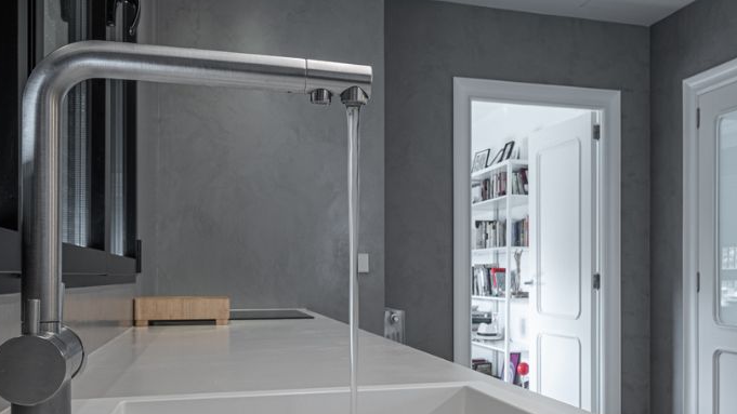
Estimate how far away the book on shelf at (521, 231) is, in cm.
545.7
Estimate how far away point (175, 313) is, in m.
1.992
